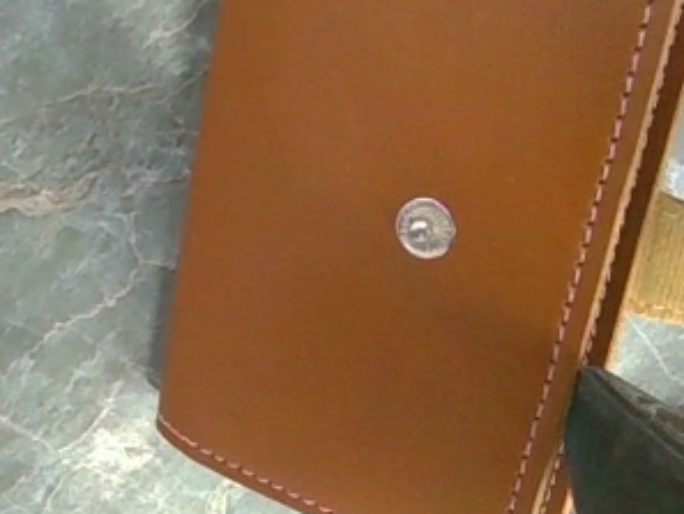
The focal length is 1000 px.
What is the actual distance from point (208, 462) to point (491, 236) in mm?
66

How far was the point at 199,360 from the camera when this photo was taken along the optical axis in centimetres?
17.1

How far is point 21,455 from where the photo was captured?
0.611ft

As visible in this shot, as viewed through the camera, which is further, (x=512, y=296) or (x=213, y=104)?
(x=213, y=104)

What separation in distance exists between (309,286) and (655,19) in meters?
0.064

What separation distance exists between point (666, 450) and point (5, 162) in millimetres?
116

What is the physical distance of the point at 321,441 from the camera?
16.0 centimetres

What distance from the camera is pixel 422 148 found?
0.145 meters

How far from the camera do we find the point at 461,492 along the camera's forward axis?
149 mm

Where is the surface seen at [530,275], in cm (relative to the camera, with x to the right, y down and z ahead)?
(2.6, 0.3, 14.0)

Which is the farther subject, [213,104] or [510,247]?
[213,104]

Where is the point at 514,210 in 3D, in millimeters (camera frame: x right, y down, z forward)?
(24, -6, 140)

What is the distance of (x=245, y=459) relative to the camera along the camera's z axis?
0.167 meters

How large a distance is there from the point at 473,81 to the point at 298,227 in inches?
1.43

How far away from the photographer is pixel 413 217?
147mm

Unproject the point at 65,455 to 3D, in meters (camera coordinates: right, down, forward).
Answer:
(-0.054, 0.038, 0.189)

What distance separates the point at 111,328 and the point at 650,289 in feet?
0.313

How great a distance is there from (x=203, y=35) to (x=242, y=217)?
0.035 m

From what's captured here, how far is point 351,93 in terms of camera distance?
149 mm

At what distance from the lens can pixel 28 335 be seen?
0.180 metres
